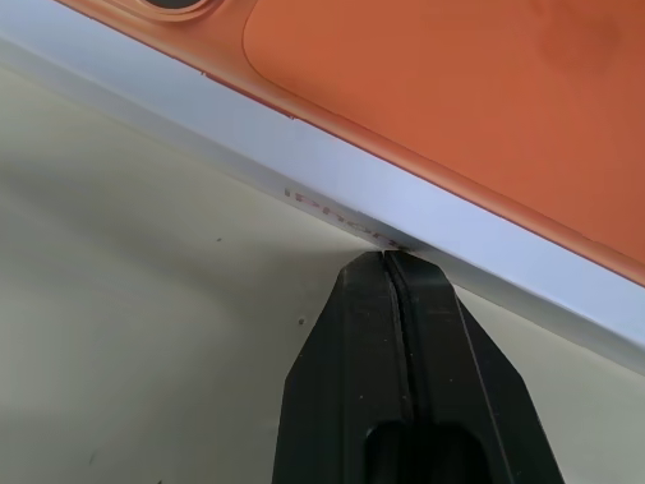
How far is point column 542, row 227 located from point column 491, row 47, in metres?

about 0.031 m

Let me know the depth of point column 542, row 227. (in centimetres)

about 7.9 cm

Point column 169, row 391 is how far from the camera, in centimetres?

about 9.2 cm

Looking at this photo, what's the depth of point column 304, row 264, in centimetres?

about 9.5 cm

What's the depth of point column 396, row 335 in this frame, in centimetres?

about 6.7 cm

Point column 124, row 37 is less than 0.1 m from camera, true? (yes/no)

yes

